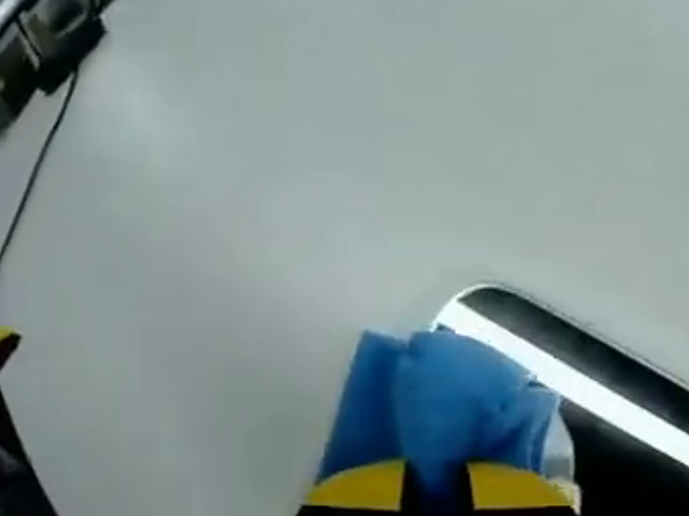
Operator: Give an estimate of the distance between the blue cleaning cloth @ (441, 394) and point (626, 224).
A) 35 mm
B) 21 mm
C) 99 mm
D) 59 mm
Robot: C
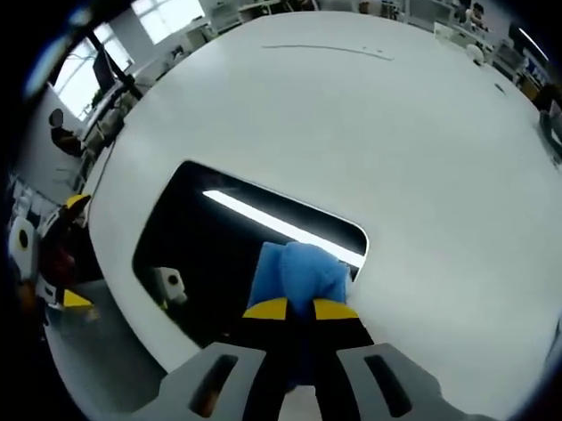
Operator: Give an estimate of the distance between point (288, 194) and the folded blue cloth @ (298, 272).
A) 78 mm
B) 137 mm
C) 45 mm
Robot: A
